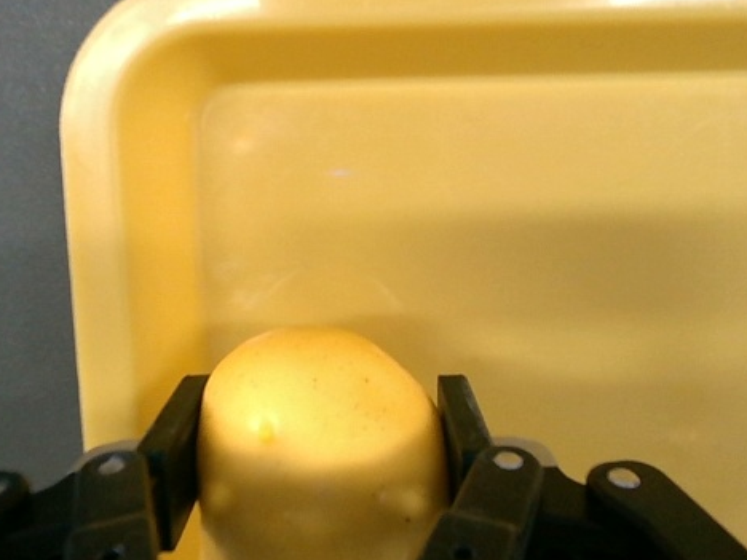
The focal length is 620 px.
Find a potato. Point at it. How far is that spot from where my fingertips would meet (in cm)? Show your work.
Where the fingertips would meet: pixel (326, 432), depth ≈ 16.4 cm
Potato: pixel (320, 423), depth ≈ 12.9 cm
Ahead = object depth - fingertip depth = 12.9 - 16.4 = -3.5 cm
Right of the fingertips ≈ 0.1 cm
Down from the fingertips ≈ -1.5 cm
Total distance = √(ahead² + right² + down²) = √((-3.5)² + 0.1² + (-1.5)²) = 3.8 cm
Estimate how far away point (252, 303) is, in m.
0.180
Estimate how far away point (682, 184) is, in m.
0.180
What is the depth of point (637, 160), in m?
0.179
